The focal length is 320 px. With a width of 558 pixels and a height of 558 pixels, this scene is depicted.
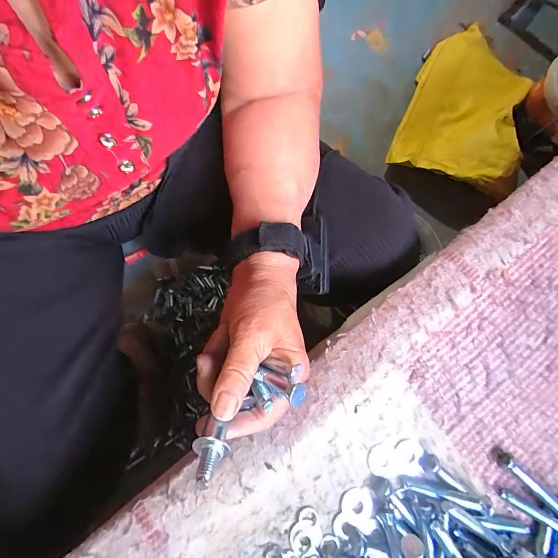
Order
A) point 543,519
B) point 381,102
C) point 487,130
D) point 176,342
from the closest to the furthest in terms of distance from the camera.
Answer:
point 543,519 → point 176,342 → point 487,130 → point 381,102

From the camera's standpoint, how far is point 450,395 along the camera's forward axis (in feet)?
0.815

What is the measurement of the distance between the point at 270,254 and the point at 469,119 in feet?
2.730

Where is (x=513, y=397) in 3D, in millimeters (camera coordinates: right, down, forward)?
(183, 92, 251)

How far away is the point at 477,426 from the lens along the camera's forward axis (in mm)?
247

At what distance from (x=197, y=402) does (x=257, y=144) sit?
1.793 ft

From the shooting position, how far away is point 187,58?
239mm

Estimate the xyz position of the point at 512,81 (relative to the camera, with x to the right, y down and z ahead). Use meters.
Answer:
(0.578, -0.489, 0.797)

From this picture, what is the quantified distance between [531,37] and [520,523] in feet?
3.800

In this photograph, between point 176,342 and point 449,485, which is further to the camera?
point 176,342

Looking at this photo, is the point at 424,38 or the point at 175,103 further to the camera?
the point at 424,38

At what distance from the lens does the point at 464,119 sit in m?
0.816

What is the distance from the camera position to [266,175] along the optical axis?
10.62 inches

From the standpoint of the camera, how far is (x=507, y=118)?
28.87 inches

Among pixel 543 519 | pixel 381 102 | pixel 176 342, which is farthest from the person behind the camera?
pixel 381 102

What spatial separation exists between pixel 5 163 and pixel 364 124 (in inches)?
37.55

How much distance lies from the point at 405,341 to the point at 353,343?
0.040m

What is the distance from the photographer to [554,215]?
28.0 centimetres

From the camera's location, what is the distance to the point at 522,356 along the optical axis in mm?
254

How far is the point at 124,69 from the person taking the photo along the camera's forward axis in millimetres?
218

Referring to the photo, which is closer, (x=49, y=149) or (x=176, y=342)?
(x=49, y=149)

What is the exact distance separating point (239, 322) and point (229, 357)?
2.2 cm

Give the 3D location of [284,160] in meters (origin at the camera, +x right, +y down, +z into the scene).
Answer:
(0.004, -0.100, 0.273)
